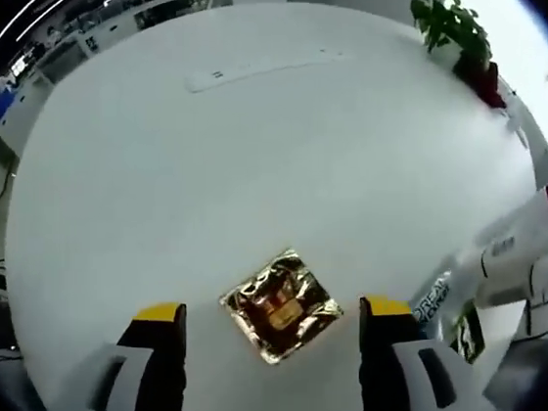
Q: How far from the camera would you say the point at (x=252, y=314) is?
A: 12.6 cm
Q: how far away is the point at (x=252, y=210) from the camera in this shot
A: 16.0 cm
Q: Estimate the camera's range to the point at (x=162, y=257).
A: 14.0 cm
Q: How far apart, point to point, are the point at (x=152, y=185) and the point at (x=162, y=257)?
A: 6.8 cm
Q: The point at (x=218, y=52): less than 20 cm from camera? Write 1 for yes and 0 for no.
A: 0
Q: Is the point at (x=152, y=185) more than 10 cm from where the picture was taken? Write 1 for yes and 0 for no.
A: 1
